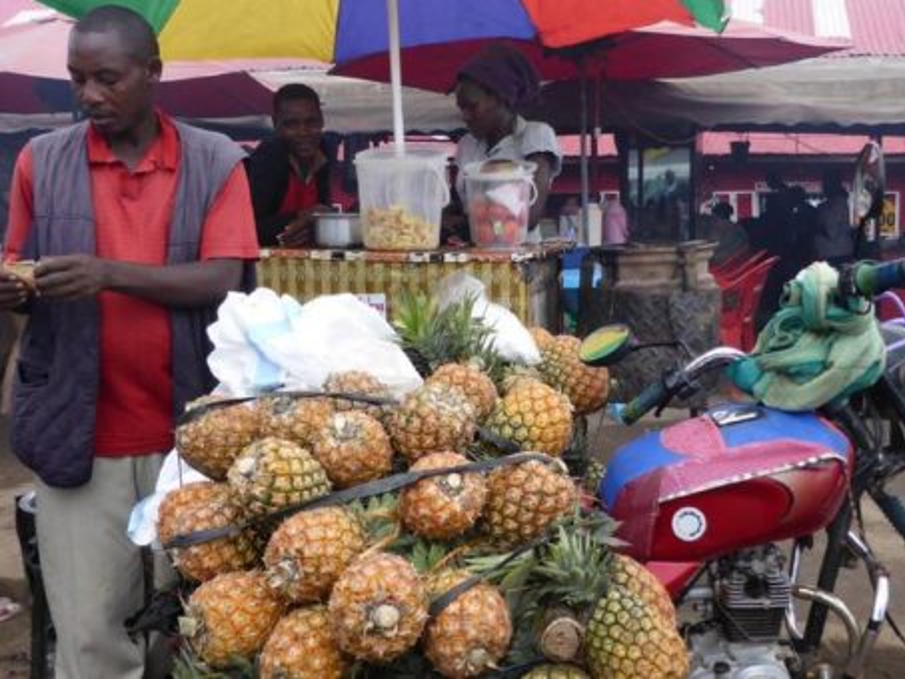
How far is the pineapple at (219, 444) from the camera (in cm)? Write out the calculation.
Edge pixels: (176, 432), (262, 433)
True size ~ 16.1 cm
Apparent size = sqrt((262 - 176)**2 + (433 - 432)**2) = 86 px
Focal length ~ 1050 px
Depth = focal length * true size / apparent size = 1050 * 16.1 / 86 = 196.6 cm
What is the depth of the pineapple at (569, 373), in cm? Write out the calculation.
Edge pixels: (539, 330), (604, 407)
True size ~ 24.6 cm
Apparent size = sqrt((604 - 539)**2 + (407 - 330)**2) = 101 px
Depth = focal length * true size / apparent size = 1050 * 24.6 / 101 = 255.7 cm
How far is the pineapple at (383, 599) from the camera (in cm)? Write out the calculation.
Edge pixels: (378, 550), (377, 662)
True size ~ 17.0 cm
Apparent size = sqrt((378 - 377)**2 + (662 - 550)**2) = 112 px
Depth = focal length * true size / apparent size = 1050 * 17.0 / 112 = 159.4 cm
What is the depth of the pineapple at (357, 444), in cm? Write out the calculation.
Edge pixels: (312, 449), (392, 449)
True size ~ 14.1 cm
Apparent size = 392 - 312 = 80 px
Depth = focal length * true size / apparent size = 1050 * 14.1 / 80 = 185.1 cm
